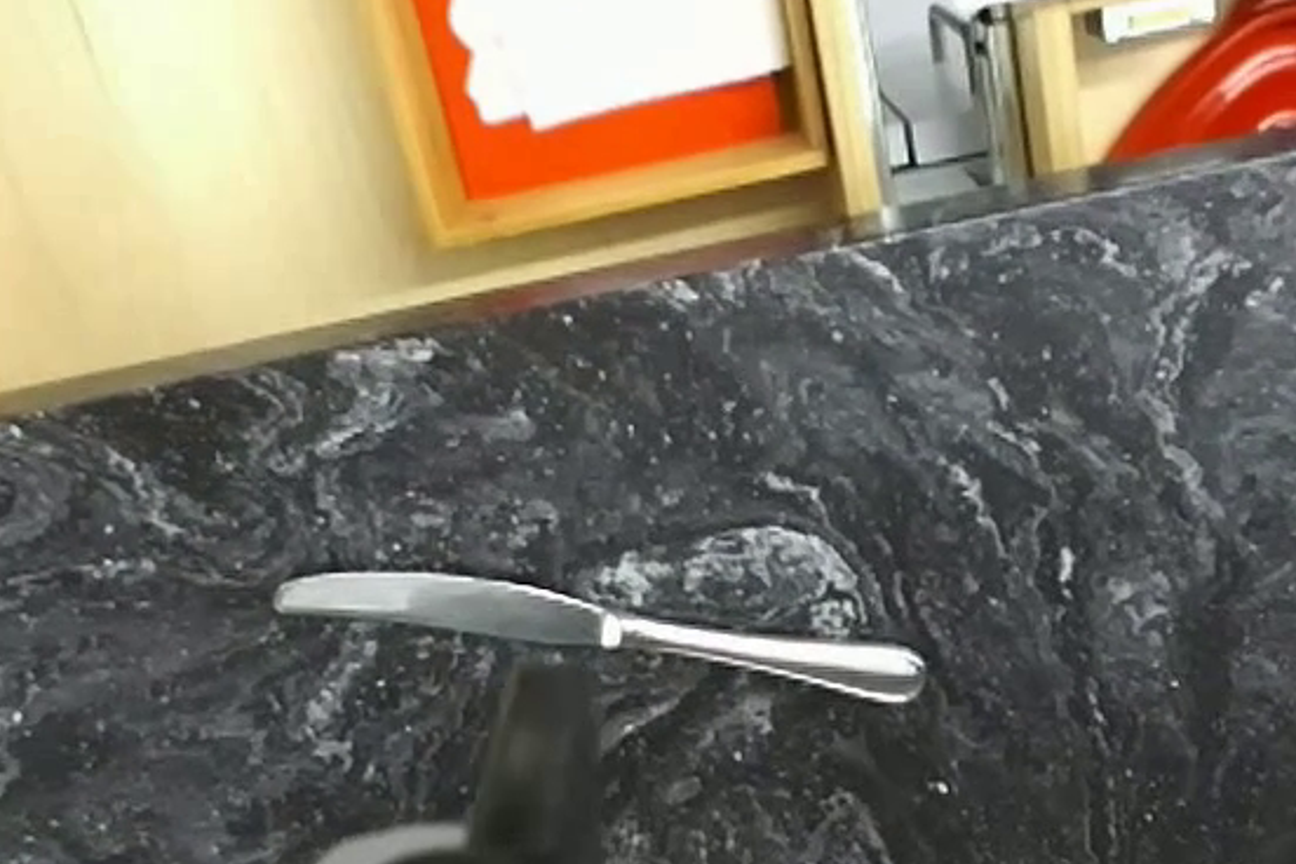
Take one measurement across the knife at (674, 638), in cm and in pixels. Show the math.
Actual size ≈ 22.7 cm
Edge pixels: (287, 581), (923, 676)
Size in pixels = √((923 − 287)² + (676 − 581)²) = 643 px
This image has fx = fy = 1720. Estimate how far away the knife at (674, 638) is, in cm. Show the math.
Distance from the camera = focal length × actual size ÷ size in pixels = 1720 × 22.7 ÷ 643 = 60.7 cm
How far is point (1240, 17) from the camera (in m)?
0.68
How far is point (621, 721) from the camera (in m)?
0.62
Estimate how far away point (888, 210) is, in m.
0.59
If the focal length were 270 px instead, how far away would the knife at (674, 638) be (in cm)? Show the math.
Distance from the camera = focal length × actual size ÷ size in pixels = 270 × 22.7 ÷ 643 = 9.5 cm
